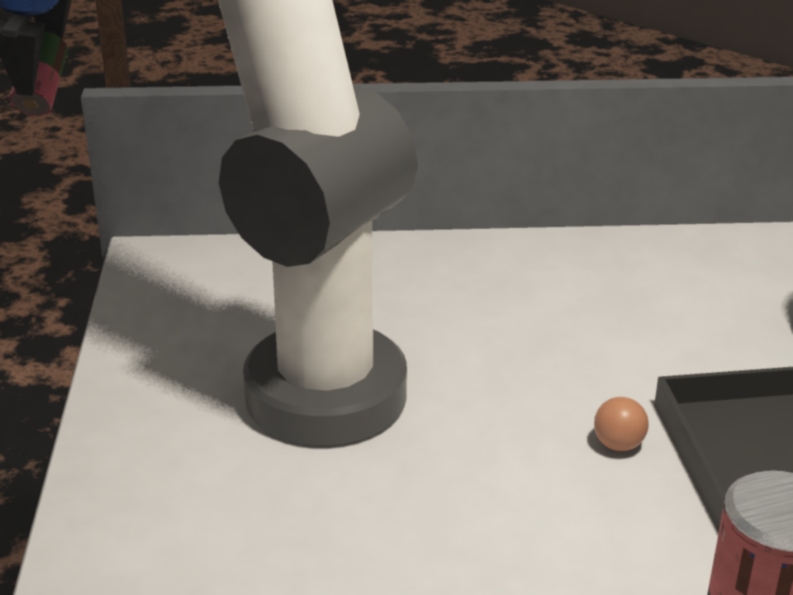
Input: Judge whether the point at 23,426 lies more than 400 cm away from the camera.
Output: no
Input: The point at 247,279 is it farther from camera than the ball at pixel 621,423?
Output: yes
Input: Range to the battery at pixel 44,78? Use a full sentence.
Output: In this image, the depth of the battery at pixel 44,78 is roughly 100.8 cm.
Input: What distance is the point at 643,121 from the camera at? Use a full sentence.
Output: Seen from the camera, the point at 643,121 lies at a depth of 118.2 cm.
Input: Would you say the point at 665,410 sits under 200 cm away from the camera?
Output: yes
